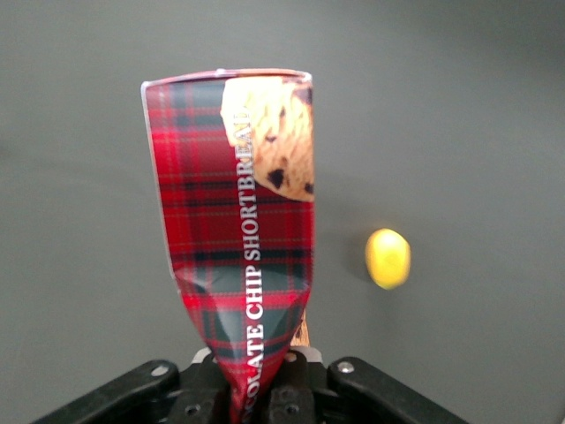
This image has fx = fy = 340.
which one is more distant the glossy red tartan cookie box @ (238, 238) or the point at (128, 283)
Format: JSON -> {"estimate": "point at (128, 283)"}
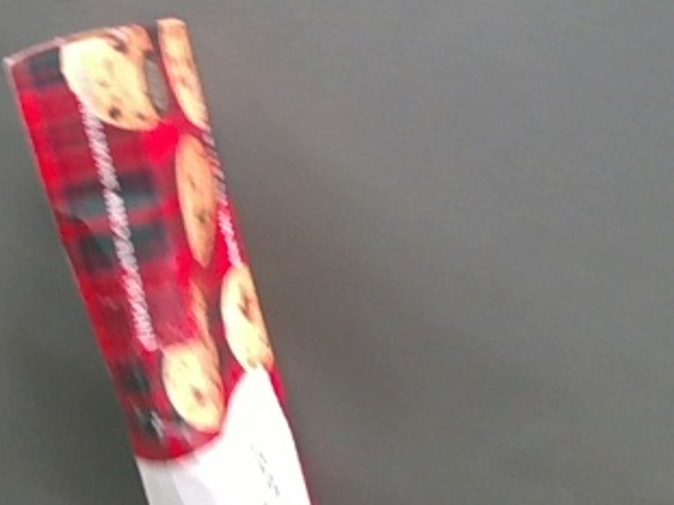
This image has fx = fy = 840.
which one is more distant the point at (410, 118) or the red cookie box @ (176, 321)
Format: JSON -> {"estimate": "point at (410, 118)"}
